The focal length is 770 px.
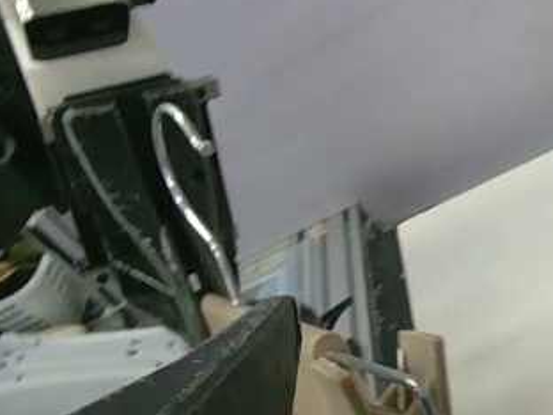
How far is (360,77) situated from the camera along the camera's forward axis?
80.2 cm

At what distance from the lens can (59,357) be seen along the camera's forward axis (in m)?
0.585

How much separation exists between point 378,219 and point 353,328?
0.658ft

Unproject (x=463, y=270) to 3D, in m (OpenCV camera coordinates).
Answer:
(0.177, 0.059, 0.707)

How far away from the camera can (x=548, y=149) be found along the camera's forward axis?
2.743 ft

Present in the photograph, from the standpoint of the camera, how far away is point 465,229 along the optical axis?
74.8 cm

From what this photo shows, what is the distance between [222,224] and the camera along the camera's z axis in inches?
14.33

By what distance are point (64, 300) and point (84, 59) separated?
580mm

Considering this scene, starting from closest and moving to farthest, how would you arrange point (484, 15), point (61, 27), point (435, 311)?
point (61, 27) → point (435, 311) → point (484, 15)

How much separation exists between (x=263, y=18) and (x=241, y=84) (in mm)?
74

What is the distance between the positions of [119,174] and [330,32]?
0.465m

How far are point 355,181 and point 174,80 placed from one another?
0.520 m

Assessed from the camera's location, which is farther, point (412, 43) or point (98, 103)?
point (412, 43)

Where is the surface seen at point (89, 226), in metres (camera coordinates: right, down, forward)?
(-0.082, 0.009, 0.378)

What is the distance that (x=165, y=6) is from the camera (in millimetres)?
771

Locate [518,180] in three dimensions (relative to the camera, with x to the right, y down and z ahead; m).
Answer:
(0.247, -0.029, 0.754)

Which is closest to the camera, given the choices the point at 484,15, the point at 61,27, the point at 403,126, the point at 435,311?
the point at 61,27

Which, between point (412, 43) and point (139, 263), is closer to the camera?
point (139, 263)

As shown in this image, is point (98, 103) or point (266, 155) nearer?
point (98, 103)

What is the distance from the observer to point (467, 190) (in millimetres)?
871

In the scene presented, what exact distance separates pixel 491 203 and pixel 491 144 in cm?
10.9

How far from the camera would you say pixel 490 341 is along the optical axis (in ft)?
2.050

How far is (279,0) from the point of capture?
760mm
